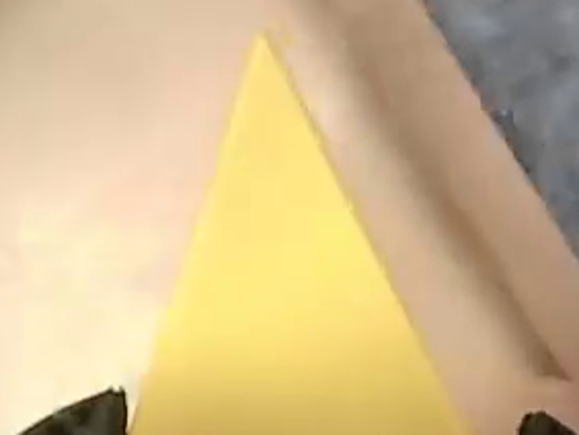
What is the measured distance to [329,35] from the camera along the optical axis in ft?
0.448

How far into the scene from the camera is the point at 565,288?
0.494 feet

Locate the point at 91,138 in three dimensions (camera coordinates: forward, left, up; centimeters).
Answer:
(13.8, 3.0, 1.2)

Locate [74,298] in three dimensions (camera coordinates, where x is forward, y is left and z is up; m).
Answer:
(0.145, 0.034, -0.013)

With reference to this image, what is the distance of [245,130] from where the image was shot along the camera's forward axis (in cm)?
13.3

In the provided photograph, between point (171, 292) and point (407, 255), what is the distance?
0.124 ft

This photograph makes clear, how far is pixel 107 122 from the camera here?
0.138m

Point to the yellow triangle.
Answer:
(280, 360)

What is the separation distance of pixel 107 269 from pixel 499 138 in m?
0.062

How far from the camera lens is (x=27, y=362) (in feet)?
0.485

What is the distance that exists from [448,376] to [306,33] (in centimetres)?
6.1

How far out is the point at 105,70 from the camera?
0.446 feet

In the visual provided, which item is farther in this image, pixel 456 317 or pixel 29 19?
pixel 456 317

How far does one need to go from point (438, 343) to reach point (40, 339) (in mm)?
65

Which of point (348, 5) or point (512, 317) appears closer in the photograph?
point (348, 5)

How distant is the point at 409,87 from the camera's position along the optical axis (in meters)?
0.137

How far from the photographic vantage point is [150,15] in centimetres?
13.4
